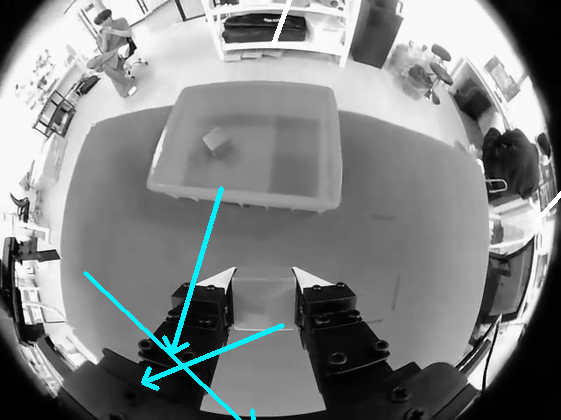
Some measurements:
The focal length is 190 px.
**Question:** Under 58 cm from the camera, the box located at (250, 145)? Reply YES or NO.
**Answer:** YES

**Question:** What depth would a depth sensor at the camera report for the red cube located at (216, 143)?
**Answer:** 24.0 cm.

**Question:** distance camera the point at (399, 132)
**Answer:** That's 26.8 cm.

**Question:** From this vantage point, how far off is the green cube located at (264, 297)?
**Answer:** Estimated at 9.1 cm.

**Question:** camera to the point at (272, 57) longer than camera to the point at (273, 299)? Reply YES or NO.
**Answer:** YES

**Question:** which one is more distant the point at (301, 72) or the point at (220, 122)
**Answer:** The point at (301, 72), I'd say.

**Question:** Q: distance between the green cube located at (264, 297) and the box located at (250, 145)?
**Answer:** Just about 22.8 cm.

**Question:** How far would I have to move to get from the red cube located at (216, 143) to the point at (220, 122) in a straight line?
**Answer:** They're about 6.5 cm apart.

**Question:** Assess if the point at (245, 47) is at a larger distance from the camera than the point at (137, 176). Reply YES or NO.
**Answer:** YES

